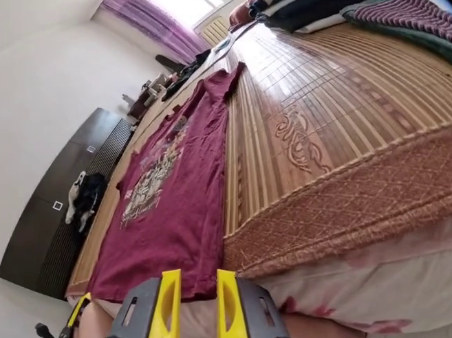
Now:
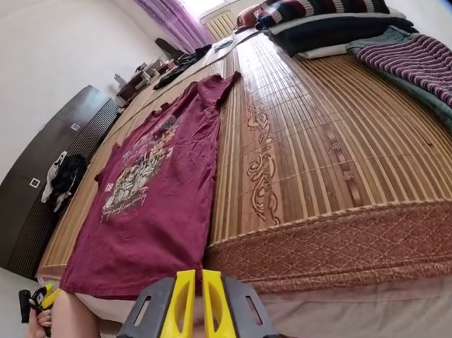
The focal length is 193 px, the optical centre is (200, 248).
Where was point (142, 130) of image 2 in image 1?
[156, 136]
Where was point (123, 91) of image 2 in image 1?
[133, 109]
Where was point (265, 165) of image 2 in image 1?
[294, 121]
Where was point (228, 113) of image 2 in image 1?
[240, 96]
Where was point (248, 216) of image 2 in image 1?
[289, 174]
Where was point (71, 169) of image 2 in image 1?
[91, 187]
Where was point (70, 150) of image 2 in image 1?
[89, 170]
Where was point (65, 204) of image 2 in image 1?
[89, 222]
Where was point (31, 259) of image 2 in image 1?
[60, 280]
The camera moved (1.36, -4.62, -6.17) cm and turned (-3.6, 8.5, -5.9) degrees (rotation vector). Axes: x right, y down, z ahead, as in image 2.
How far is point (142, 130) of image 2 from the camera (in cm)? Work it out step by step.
In image 1: (156, 136)
Lens distortion: too large to triangulate
Depth ≈ 92.6 cm
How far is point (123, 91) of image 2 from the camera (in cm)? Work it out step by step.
In image 1: (133, 109)
Lens distortion: too large to triangulate
Depth ≈ 236.6 cm
